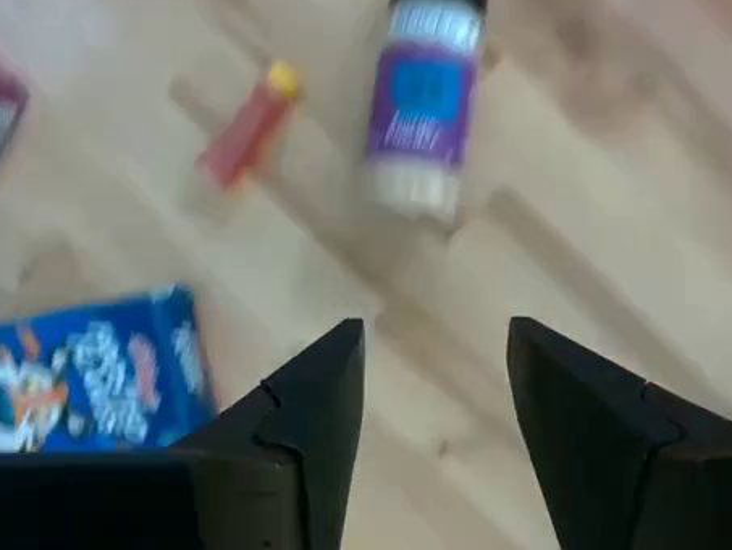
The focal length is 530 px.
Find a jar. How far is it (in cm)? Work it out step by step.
Location: (425, 88)
Edge pixels: (375, 85), (472, 99)
Size in the image = √((472 - 375)² + (99 - 85)²) = 98 px
True size ≈ 4.3 cm
Distance = focal length × true size / size in the image = 530 × 4.3 / 98 = 23.3 cm
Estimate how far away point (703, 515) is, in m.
0.050
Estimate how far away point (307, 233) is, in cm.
26.8
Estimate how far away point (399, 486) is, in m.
0.275
